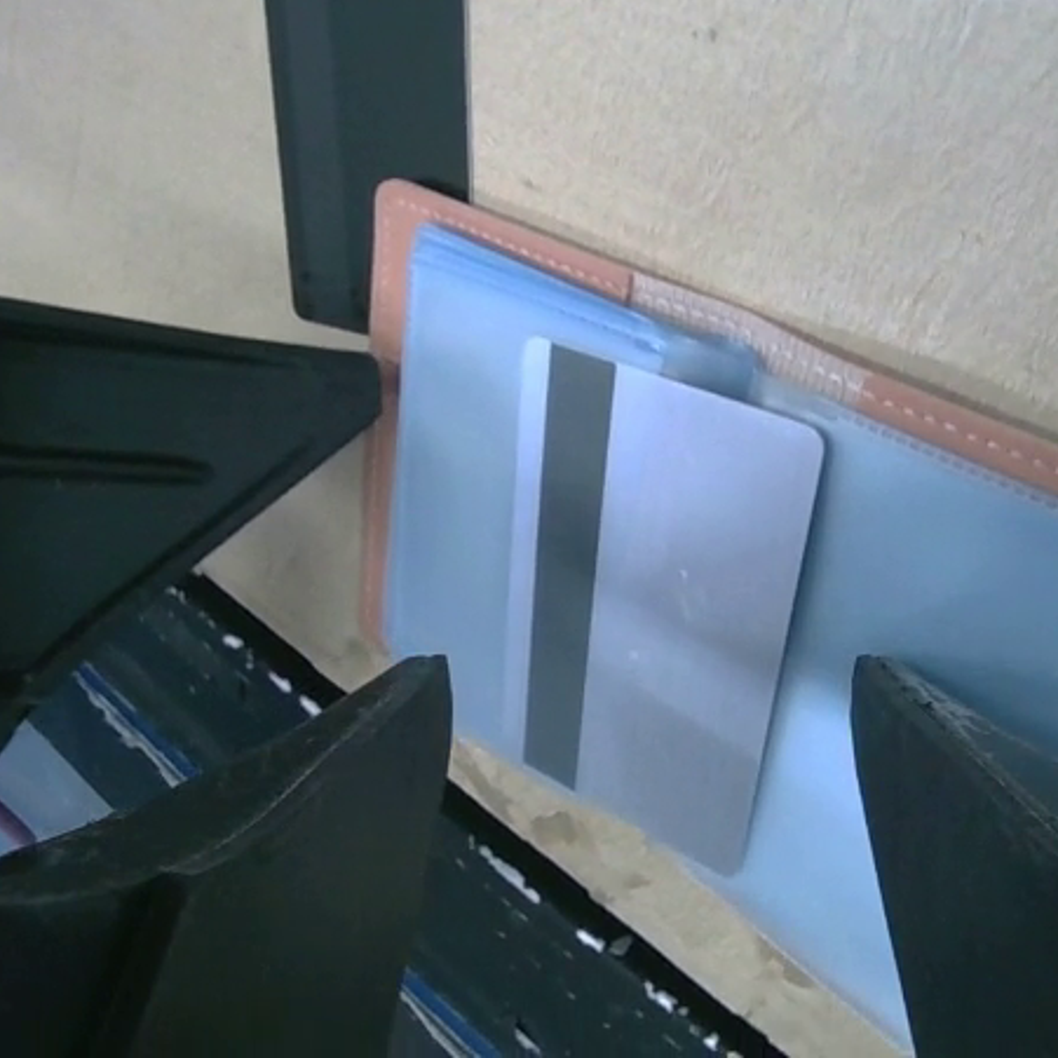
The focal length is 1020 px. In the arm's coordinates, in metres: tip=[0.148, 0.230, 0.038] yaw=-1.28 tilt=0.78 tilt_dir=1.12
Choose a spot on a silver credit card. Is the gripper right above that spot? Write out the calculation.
Silver credit card: at (669, 589)
Where the gripper would land: (728, 635)
Error right in the image: about -0.011 m
Error up in the image: about 0.006 m
Image right, in the arm's axes = (cos(yaw), sin(yaw)) = (cos(-1.28), sin(-1.28)) = (0.287, -0.958)
Image up, in the arm's axes = (-sin(yaw), cos(yaw)) = (0.958, 0.287)
Move = error right * image right + error up * image up = -0.011 * (0.287, -0.958) + 0.006 * (0.958, 0.287) = (0.003, 0.012) m
New position = tip + move = (0.148, 0.230) + (0.003, 0.012) = (0.151, 0.242) m
Distance to move = sqrt(0.003^2 + 0.012^2) = 0.012 m
Lined up (within 0.02 m)? 0.012 < 0.02, so yes
